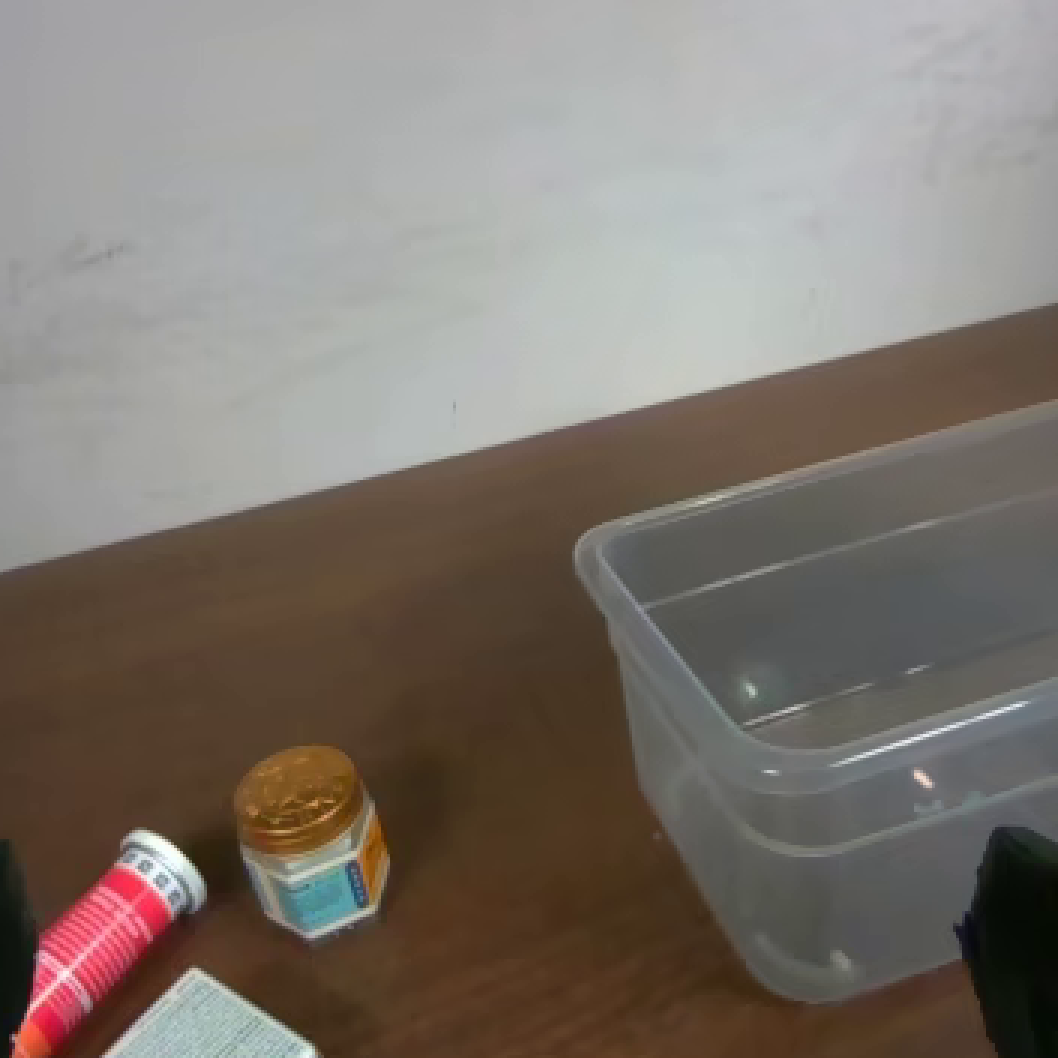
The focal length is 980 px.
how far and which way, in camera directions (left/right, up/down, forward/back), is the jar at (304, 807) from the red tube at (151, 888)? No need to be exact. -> 5 centimetres to the right; 3 centimetres up; 1 centimetre back.
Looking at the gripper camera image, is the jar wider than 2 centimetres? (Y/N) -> Y.
